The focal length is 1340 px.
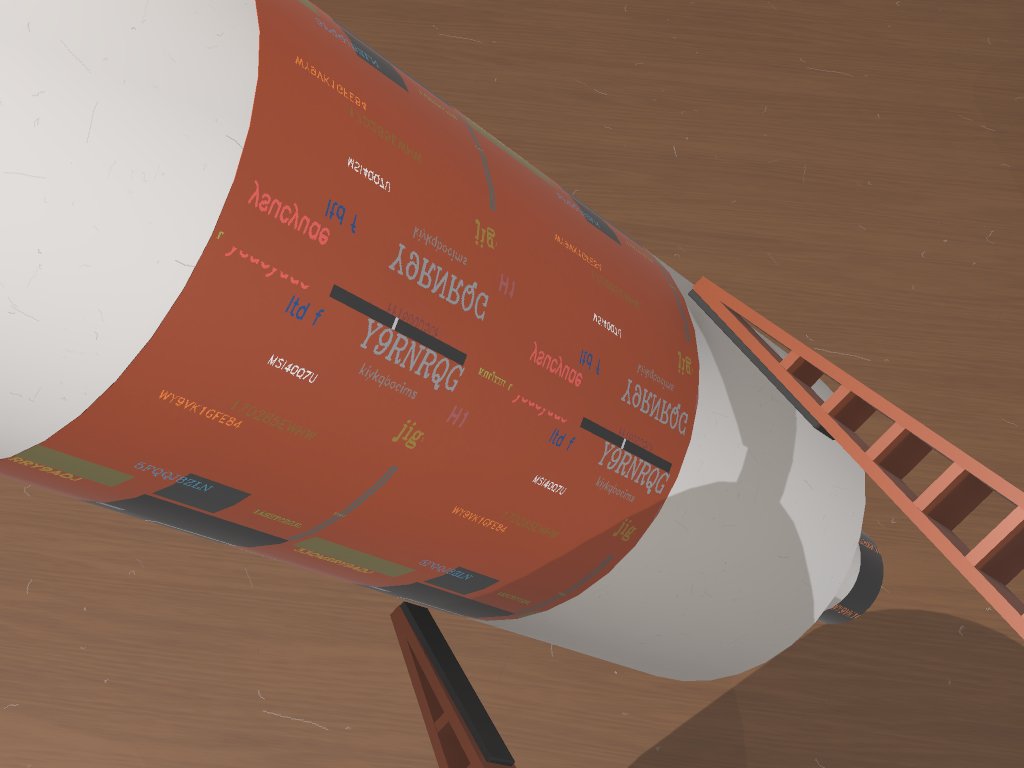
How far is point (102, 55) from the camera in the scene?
157 mm

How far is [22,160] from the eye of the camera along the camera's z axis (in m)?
0.152

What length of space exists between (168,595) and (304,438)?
1.082 ft

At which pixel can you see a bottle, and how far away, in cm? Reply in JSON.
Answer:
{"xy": [387, 347], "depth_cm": 19.7}

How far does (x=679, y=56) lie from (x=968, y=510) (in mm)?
529

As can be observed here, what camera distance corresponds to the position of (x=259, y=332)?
0.595ft

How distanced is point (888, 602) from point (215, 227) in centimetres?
39.5

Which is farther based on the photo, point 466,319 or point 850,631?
point 850,631

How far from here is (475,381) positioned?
0.211 metres

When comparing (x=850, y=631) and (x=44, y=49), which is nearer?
(x=44, y=49)

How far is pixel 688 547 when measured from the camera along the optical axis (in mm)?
267

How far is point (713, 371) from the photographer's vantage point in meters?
0.265

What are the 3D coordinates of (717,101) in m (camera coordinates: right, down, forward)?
(0.106, -0.146, 0.692)

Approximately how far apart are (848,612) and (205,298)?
0.263 metres

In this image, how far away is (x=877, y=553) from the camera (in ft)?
1.278

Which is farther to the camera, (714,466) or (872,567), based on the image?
(872,567)

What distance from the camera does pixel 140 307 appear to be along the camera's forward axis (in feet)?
0.555

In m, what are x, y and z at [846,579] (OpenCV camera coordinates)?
(0.093, 0.054, 0.371)
